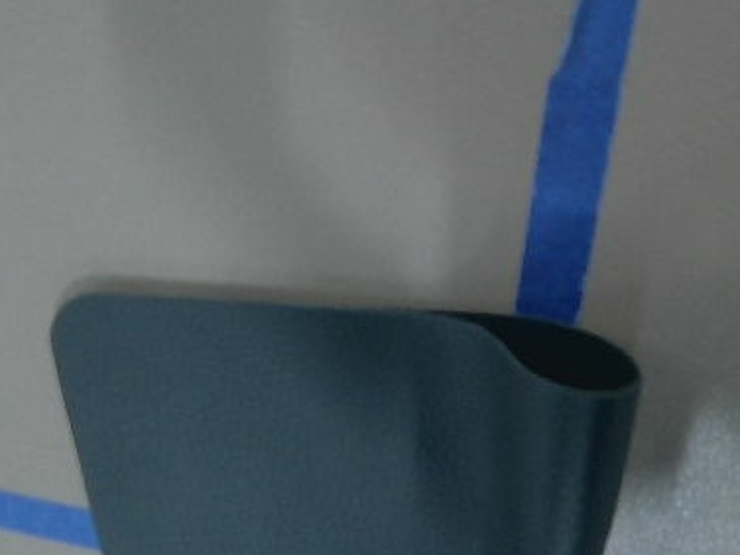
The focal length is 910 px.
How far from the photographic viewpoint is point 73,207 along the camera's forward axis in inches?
6.26

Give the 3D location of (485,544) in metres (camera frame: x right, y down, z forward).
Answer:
(0.019, 0.045, 0.154)

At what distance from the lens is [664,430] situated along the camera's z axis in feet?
0.48

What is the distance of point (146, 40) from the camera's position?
0.14m

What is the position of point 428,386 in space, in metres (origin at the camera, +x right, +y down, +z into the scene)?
(0.010, 0.018, 0.149)

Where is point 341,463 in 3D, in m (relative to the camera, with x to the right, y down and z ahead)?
(-0.005, 0.032, 0.161)

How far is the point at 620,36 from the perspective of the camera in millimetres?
122

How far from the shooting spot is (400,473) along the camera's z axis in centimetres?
15.7

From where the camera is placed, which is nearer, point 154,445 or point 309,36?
point 309,36

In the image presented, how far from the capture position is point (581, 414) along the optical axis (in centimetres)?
12.9

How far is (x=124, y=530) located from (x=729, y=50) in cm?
14.1

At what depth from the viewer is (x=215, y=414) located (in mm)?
166

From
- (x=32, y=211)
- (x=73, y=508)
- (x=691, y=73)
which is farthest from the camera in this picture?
(x=73, y=508)

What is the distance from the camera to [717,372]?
0.14m

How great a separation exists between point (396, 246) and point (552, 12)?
0.04 metres

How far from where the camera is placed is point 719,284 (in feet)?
0.44

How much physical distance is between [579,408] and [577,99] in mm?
44

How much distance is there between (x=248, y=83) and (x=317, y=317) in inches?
1.56

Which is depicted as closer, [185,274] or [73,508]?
[185,274]

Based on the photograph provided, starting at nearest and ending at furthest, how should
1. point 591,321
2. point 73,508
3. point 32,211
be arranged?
1. point 591,321
2. point 32,211
3. point 73,508

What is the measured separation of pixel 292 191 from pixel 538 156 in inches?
1.57
